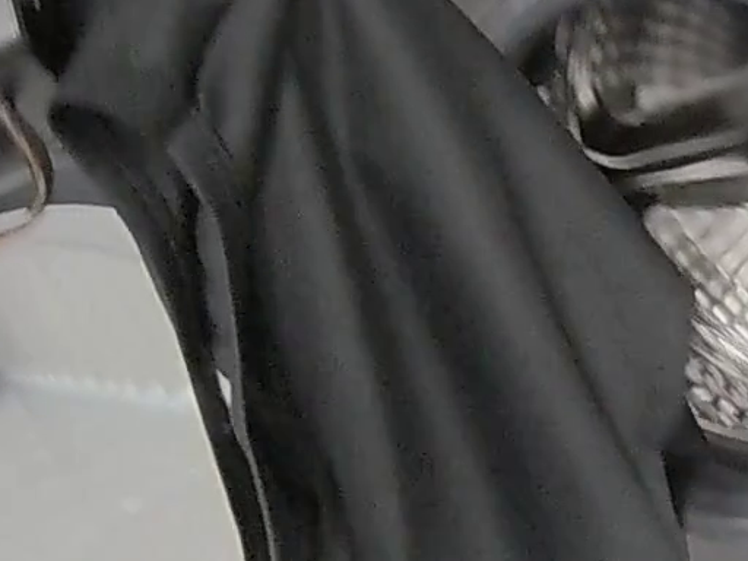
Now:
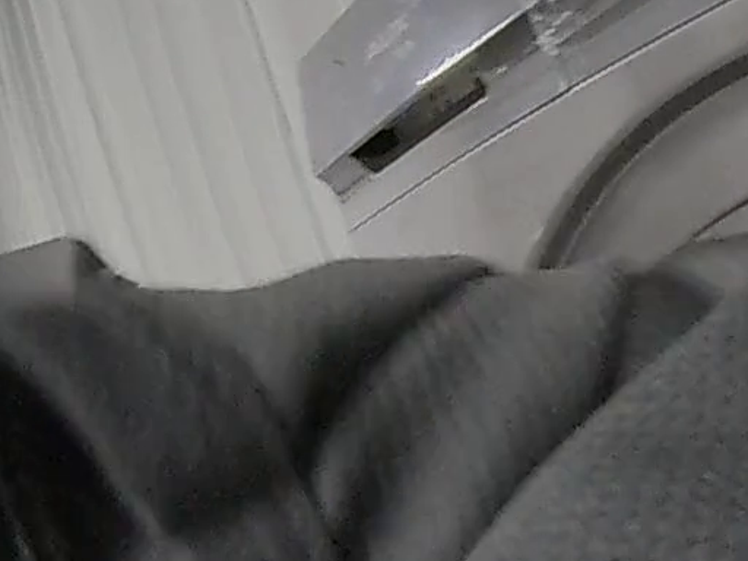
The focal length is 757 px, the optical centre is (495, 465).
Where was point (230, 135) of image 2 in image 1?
out of view
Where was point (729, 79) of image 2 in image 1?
out of view
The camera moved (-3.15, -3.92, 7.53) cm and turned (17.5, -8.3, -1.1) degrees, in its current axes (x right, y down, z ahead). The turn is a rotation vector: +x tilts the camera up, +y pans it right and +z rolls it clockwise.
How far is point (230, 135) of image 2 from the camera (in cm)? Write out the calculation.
In image 1: out of view, so can't triangulate
Depth ≈ 131.6 cm
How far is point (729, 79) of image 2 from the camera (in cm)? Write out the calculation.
In image 1: out of view, so can't triangulate
Depth ≈ 27.4 cm
